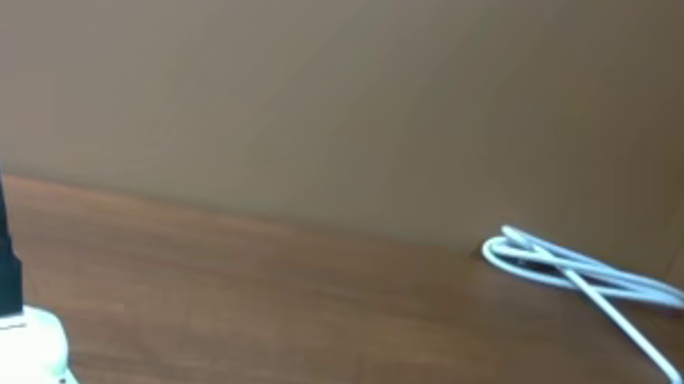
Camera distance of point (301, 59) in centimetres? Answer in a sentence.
From where the picture was taken, point (301, 59) is about 61.2 cm away.
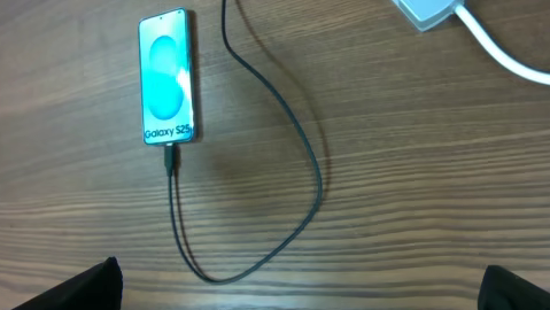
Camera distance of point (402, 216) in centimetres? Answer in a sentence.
From where the picture was taken, point (402, 216) is about 31.6 cm away.
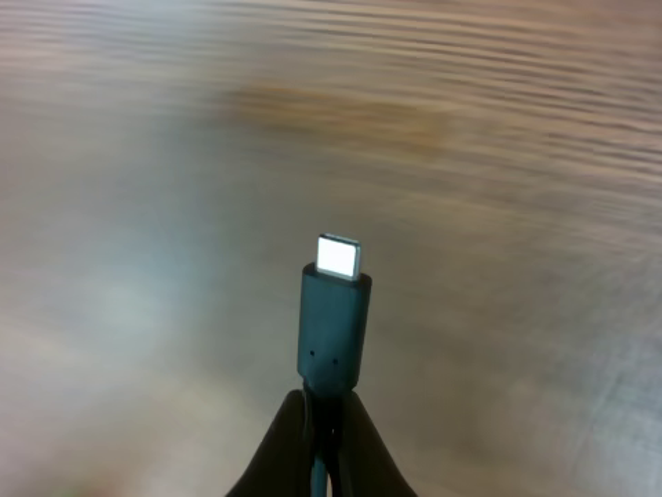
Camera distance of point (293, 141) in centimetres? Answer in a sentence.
From where the picture was taken, point (293, 141) is about 16.8 cm away.
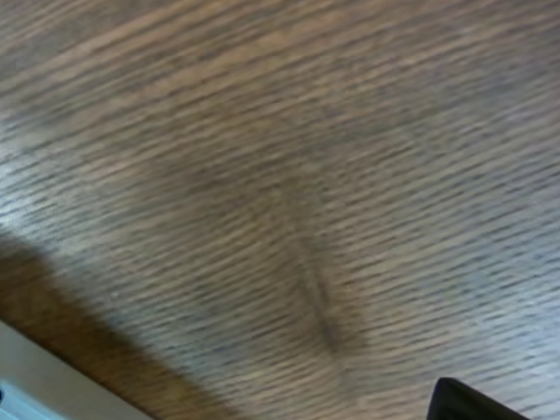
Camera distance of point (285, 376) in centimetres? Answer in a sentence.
From where the picture was taken, point (285, 376) is about 11.8 cm away.
